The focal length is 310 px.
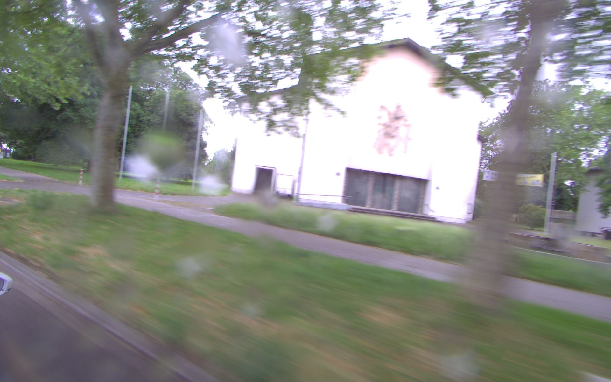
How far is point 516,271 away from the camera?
11.6 ft

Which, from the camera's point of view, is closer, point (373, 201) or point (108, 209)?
point (108, 209)

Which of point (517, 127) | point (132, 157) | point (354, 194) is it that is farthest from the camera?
point (132, 157)

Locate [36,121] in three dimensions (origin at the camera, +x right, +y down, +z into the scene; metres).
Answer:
(-25.44, -7.04, 29.50)

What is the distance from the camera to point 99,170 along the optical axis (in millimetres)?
8132

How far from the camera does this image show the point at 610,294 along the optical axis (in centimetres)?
653

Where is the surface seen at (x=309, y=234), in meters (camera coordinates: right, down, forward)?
(0.09, 1.08, 10.26)

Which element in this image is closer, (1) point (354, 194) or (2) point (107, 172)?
(2) point (107, 172)

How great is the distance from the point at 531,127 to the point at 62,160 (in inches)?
1409

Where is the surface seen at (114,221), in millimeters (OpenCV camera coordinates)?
(-4745, 518, 7748)

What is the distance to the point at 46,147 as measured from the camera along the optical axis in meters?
29.1

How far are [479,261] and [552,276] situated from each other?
5.26m

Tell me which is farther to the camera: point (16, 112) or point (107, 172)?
point (16, 112)

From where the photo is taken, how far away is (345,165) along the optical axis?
27187 mm

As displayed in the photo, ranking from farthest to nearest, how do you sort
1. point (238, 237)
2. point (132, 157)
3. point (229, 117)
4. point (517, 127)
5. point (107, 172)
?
point (132, 157)
point (229, 117)
point (107, 172)
point (238, 237)
point (517, 127)

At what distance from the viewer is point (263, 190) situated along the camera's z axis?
112ft

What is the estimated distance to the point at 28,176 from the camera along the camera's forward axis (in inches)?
817

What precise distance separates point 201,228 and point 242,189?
2561cm

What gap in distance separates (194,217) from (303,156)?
1703 centimetres

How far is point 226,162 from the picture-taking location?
7574 cm

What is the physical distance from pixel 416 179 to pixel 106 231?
26712mm

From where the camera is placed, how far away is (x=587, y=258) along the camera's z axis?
1007 centimetres

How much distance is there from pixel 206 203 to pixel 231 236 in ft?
34.9
